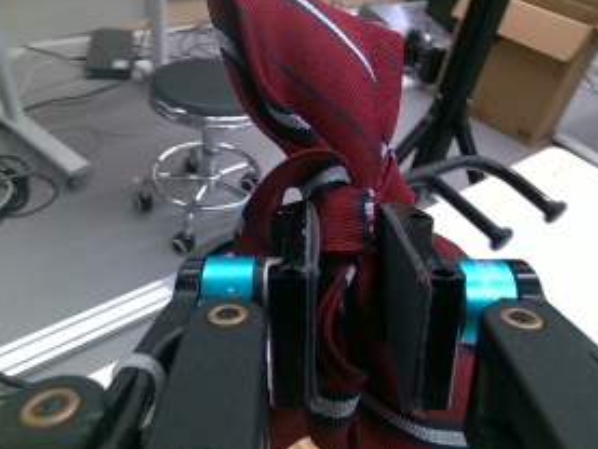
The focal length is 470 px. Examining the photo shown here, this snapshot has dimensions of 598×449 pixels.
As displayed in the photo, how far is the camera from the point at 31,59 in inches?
78.82

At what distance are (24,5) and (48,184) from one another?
56.3cm

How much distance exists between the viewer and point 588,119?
93.36 inches

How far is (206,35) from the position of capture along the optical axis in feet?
8.62

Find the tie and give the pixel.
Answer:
(320, 91)

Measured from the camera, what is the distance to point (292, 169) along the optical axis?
121 millimetres

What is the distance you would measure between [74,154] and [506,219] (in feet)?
4.33

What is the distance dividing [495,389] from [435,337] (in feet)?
0.04

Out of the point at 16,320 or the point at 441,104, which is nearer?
the point at 16,320

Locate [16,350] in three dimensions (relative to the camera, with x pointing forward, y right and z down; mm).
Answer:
(1010, -613, 274)

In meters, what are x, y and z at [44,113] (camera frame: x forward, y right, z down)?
(1.707, -0.937, -0.409)

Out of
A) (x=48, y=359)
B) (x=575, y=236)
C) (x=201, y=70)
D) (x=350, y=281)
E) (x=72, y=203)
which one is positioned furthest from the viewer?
(x=72, y=203)

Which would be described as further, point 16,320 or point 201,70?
point 201,70

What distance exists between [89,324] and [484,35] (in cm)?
129.1

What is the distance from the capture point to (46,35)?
1.53 metres

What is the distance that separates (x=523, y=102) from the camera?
200.0cm

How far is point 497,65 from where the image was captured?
2014mm

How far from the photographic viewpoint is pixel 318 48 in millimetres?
115
